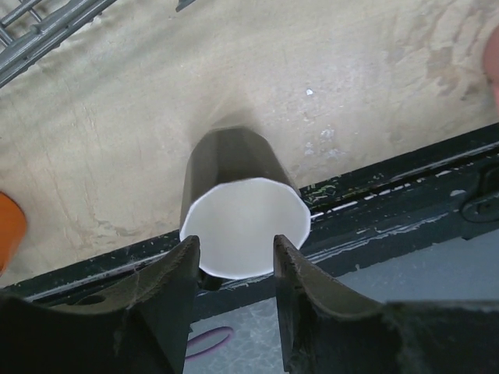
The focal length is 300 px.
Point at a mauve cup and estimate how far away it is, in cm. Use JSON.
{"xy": [242, 202], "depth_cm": 19.2}
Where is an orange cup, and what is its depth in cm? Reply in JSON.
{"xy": [12, 220], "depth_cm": 26.3}
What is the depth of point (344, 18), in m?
0.24
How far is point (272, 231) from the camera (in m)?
0.22
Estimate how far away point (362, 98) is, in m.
0.28
